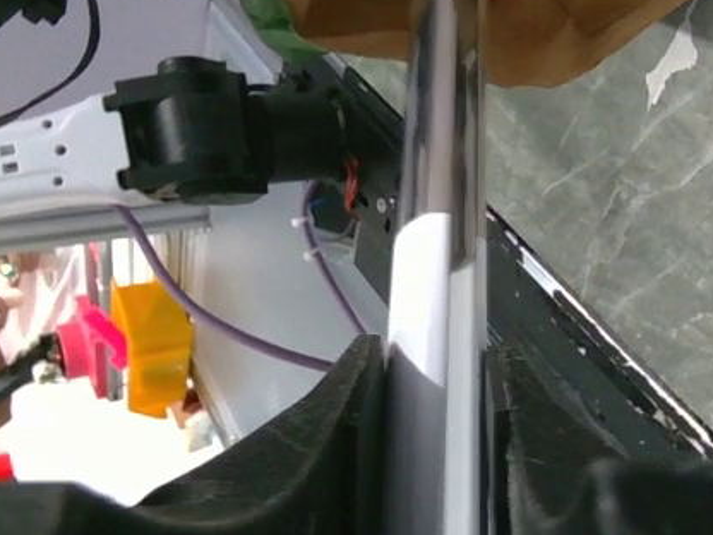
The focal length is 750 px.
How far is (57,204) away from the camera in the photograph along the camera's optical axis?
0.486 m

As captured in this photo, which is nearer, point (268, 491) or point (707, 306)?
point (268, 491)

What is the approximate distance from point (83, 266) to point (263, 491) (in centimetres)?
156.1

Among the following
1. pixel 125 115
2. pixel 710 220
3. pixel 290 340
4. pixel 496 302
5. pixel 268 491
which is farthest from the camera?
pixel 290 340

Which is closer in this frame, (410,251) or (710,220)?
(410,251)

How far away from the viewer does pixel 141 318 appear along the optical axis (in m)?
1.001

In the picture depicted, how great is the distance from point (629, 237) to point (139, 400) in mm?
848

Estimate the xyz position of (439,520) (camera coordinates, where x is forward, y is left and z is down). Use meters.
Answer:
(0.107, -0.012, 0.037)

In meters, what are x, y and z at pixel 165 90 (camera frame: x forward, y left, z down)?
(0.462, 0.111, -0.106)

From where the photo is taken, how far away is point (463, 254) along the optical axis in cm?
13.2

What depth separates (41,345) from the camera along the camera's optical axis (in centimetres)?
152.3

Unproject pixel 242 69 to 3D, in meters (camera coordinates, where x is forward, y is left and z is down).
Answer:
(0.717, 0.103, -0.185)

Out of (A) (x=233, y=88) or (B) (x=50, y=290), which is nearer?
(A) (x=233, y=88)

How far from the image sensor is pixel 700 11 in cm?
27.8

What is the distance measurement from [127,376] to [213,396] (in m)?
0.119

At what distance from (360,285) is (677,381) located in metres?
0.288

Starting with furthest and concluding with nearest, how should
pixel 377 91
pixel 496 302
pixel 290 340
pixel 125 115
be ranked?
1. pixel 290 340
2. pixel 377 91
3. pixel 125 115
4. pixel 496 302

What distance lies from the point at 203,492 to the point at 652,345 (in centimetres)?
29.2

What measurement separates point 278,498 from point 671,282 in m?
0.280

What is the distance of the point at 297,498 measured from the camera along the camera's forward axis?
0.074 meters

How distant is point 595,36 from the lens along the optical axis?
292 millimetres

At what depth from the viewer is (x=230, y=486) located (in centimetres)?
7.9

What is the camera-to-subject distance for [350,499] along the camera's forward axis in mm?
100
